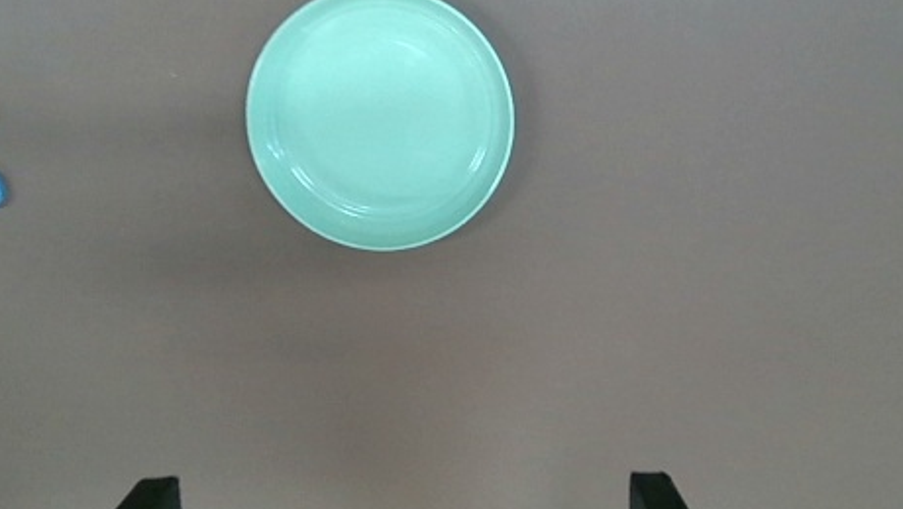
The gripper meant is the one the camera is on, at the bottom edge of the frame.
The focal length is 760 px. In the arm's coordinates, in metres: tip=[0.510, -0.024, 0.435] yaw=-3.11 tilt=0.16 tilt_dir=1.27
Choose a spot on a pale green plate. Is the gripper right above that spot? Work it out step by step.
Pale green plate: pixel (381, 116)
Spot straight below the gripper: (466, 137)
Error right in the image ≈ -0.065 m
Error up in the image ≈ 0.016 m
Image right, in the arm's axes = (cos(yaw), sin(yaw)) = (cos(-3.11), sin(-3.11)) = (-1.000, -0.032)
Image up, in the arm's axes = (-sin(yaw), cos(yaw)) = (0.032, -1.000)
Move = error right × image right + error up × image up = -0.065 × (-1.000, -0.032) + 0.016 × (0.032, -1.000) = (0.066, -0.014) m
Goal = tip + move = (0.510, -0.024) + (0.066, -0.014) = (0.576, -0.038) m
Length of the move = √(0.066² + (-0.014)²) = 0.067 m
Lined up (within 0.02 m)? 0.067 ≥ 0.02, so no
